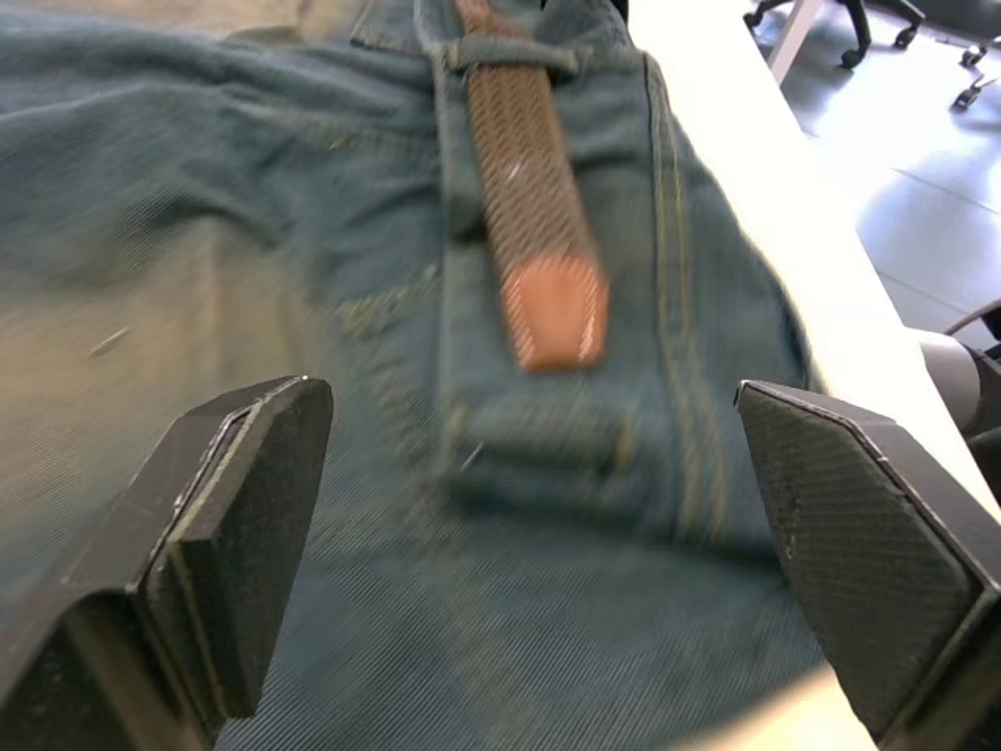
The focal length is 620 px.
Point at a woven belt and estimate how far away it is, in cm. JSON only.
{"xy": [554, 285], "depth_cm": 19.2}
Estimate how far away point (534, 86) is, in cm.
23.8
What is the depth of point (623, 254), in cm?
22.1
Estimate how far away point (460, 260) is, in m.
0.21
